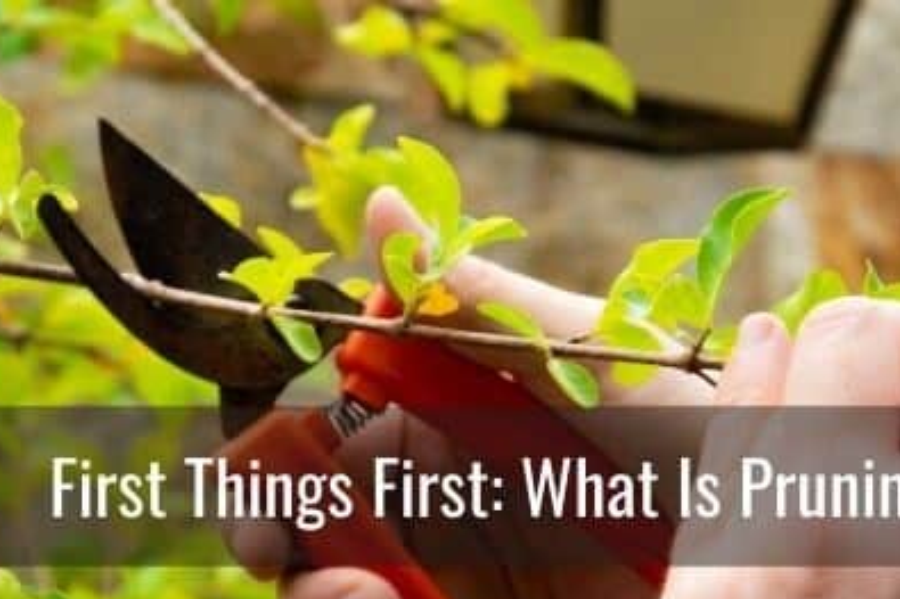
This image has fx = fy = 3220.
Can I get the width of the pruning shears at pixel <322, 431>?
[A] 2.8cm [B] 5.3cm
[B] 5.3cm

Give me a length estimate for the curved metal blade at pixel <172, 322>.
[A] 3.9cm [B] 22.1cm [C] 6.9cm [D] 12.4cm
[C] 6.9cm

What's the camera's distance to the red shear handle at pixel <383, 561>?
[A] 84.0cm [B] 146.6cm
[A] 84.0cm

